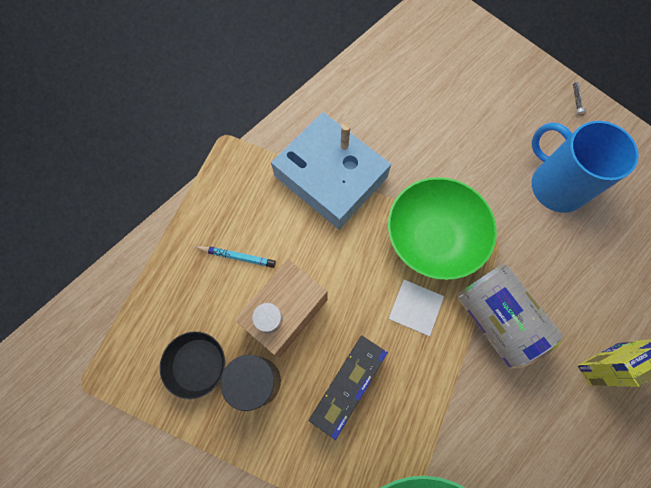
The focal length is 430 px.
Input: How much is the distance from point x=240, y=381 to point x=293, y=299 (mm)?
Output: 109mm
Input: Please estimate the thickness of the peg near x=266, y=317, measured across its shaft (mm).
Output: 32mm
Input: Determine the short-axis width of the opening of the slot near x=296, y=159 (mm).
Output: 12mm
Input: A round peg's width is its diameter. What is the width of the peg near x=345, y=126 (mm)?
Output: 12mm
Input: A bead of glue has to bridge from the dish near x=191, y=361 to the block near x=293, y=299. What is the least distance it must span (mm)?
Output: 34mm
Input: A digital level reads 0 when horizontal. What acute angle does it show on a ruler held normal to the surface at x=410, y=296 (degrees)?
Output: 90 deg
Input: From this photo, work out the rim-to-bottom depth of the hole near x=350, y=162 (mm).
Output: 17mm
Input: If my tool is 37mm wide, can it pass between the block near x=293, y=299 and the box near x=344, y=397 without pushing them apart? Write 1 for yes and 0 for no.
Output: 1
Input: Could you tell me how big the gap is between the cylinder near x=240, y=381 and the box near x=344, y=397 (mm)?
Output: 49mm
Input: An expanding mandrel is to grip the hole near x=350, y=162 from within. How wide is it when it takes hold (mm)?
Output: 21mm
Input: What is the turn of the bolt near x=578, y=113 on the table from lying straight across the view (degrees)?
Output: 88 deg
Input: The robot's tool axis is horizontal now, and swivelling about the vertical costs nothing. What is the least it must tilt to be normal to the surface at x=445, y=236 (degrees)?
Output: 90 deg
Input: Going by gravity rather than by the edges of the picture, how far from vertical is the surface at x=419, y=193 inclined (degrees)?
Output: 32 deg
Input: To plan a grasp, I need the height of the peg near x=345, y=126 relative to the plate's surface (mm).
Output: 50mm
